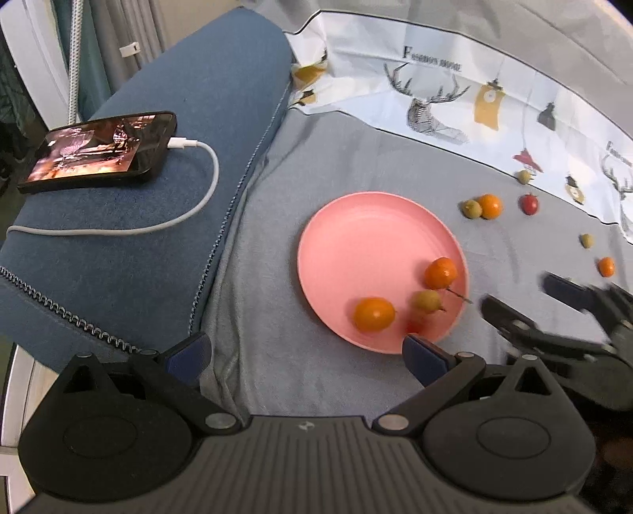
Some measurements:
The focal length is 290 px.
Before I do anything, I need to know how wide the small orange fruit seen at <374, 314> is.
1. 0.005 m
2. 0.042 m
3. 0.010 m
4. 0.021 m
2.
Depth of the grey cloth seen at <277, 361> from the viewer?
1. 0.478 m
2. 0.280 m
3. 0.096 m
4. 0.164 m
2.
